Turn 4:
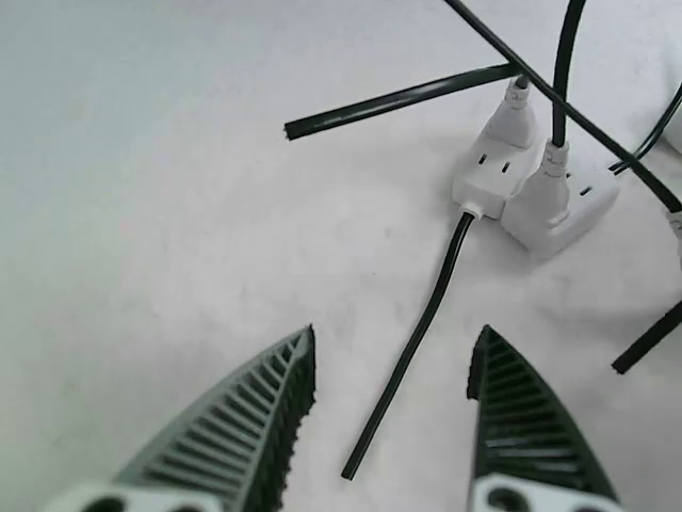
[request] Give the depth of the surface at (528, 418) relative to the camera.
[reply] 0.093 m
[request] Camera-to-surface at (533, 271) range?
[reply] 0.234 m
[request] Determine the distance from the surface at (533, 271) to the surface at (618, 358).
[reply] 0.052 m
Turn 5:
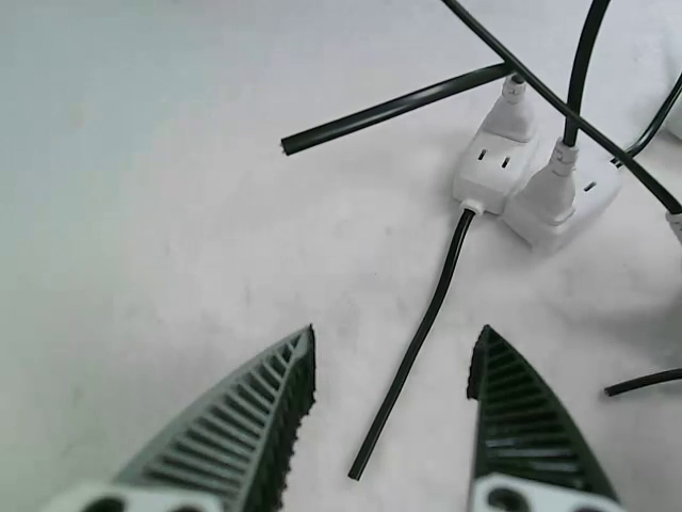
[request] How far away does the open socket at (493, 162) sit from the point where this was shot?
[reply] 0.243 m
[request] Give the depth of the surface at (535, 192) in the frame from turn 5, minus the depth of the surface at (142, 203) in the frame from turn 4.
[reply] -0.062 m
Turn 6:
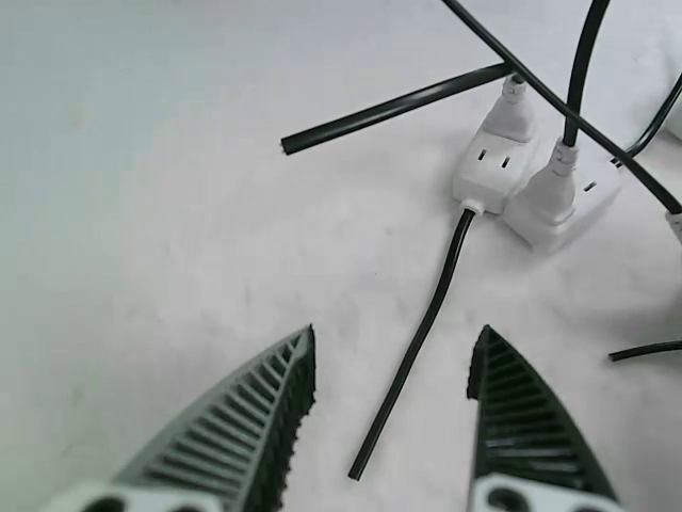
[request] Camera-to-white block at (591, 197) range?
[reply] 0.227 m
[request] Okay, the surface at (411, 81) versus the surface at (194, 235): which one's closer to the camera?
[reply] the surface at (194, 235)
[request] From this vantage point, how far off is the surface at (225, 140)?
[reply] 0.305 m
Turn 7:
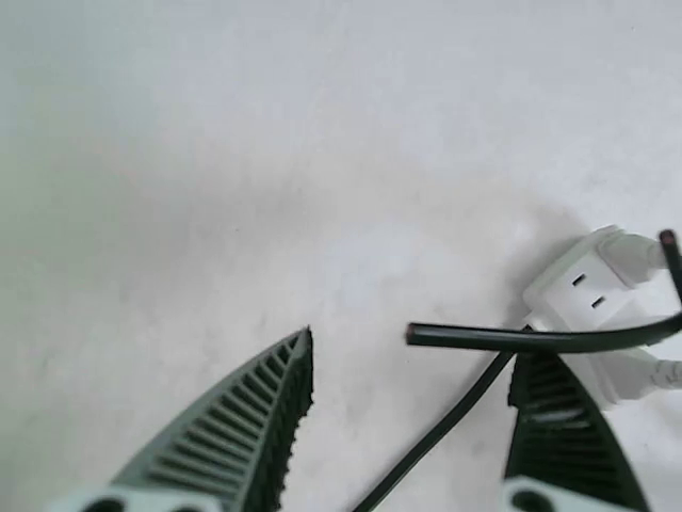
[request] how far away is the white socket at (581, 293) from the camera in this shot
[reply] 0.209 m
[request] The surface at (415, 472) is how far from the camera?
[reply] 0.208 m
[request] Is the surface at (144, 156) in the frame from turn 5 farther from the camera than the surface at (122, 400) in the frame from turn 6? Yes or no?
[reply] yes
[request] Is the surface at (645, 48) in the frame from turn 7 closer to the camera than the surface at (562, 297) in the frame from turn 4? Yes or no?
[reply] no
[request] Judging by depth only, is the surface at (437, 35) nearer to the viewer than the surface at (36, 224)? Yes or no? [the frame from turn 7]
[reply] no
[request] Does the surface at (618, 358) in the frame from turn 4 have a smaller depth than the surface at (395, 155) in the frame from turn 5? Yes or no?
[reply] yes
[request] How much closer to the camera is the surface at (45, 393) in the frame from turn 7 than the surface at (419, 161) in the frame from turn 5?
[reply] 0.077 m
